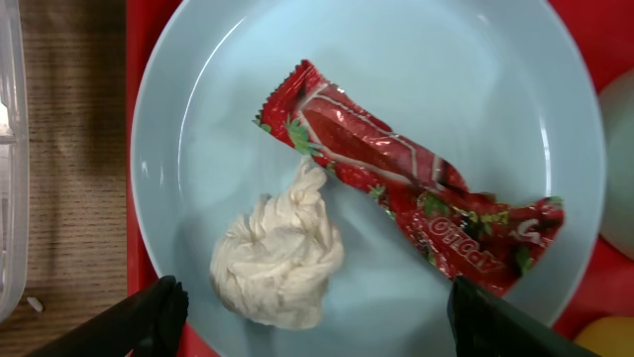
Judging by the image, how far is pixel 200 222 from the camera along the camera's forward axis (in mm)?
121

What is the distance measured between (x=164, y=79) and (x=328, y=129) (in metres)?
0.06

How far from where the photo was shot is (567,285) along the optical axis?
5.12 inches

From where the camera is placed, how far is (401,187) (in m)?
0.12

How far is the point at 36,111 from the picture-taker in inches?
4.71

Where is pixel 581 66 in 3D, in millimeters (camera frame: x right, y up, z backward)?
(105, 45, -127)

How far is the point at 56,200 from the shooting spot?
121mm

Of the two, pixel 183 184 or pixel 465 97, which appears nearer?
pixel 183 184

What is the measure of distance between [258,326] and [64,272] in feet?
0.25

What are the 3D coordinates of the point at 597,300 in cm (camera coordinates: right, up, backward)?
(14.1, -6.1, -15.9)

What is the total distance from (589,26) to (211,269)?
0.715 feet

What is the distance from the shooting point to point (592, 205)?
13.3 cm

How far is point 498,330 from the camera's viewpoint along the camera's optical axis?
69 mm

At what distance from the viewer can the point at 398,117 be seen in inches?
5.46

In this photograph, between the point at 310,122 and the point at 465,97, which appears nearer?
the point at 310,122

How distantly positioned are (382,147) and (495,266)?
0.07 metres
